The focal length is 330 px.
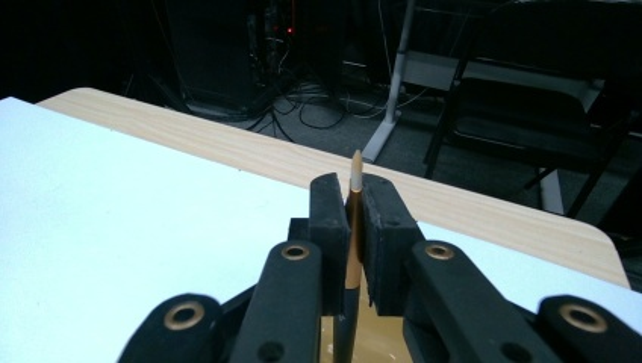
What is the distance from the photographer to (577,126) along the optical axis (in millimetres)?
909

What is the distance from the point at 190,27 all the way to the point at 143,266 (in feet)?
4.540

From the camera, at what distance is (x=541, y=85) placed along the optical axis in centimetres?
123.1

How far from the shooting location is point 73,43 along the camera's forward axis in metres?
1.248

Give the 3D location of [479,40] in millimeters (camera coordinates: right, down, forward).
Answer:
(383, -340, 788)

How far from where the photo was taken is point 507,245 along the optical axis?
0.328m

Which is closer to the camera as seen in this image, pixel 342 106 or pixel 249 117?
pixel 249 117

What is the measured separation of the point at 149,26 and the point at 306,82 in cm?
92.0

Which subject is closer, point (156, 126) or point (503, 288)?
point (503, 288)

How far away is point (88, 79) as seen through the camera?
1337 millimetres

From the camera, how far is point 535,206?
131.5 cm

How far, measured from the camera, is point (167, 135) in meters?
0.461

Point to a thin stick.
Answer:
(355, 171)

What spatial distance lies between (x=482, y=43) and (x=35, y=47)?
1435 mm

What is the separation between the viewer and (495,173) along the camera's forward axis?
148.6 cm

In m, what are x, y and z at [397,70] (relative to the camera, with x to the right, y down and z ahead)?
(0.355, -0.508, 1.508)

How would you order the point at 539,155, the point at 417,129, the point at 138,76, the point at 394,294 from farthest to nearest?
the point at 417,129 → the point at 138,76 → the point at 539,155 → the point at 394,294

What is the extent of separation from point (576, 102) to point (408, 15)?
69.3 centimetres
